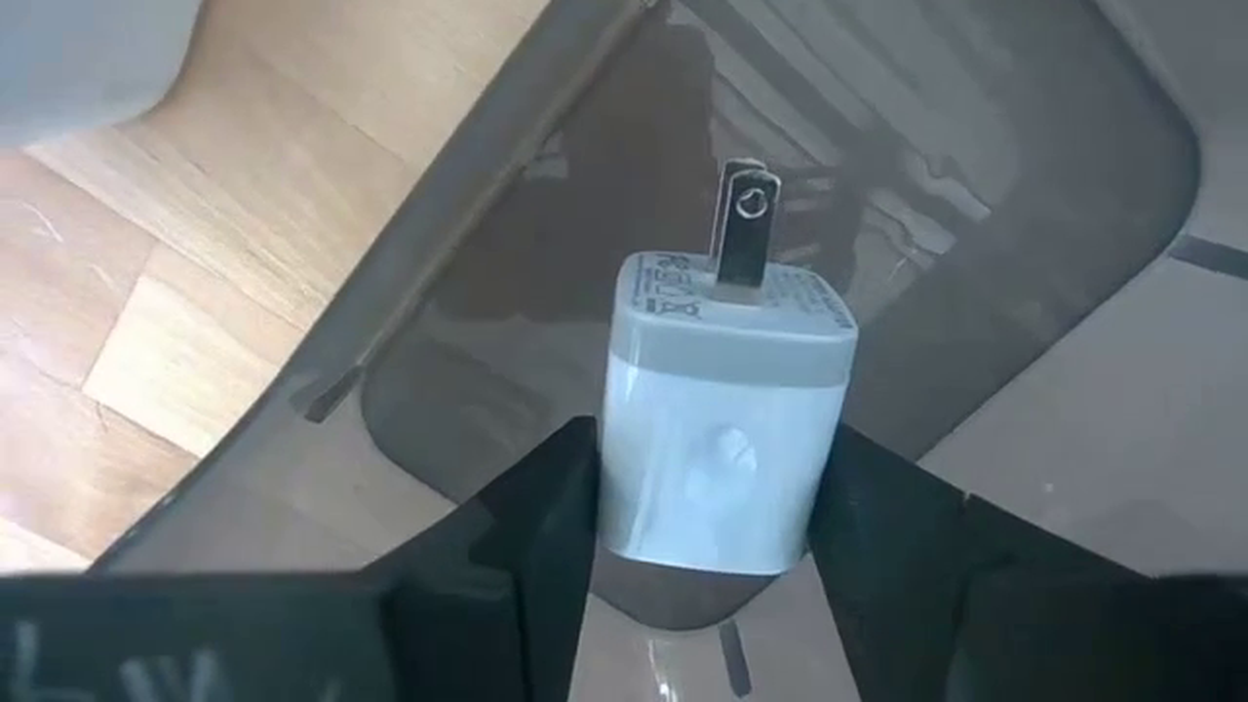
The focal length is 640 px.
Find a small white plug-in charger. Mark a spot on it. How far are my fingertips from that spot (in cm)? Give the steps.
Where the fingertips would meet: at (684, 456), depth ≈ 10.9 cm
Small white plug-in charger: at (734, 330), depth ≈ 8.3 cm
Forward = object depth - fingertip depth = 8.3 - 10.9 = -2.6 cm
Right of the fingertips ≈ 0.4 cm
Down from the fingertips ≈ -2.1 cm
Distance = sqrt(forward^2 + right^2 + down^2) = sqrt((-2.6)^2 + 0.4^2 + (-2.1)^2) = 3.4 cm
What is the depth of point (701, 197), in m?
0.134
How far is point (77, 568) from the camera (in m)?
0.168
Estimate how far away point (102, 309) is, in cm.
14.3
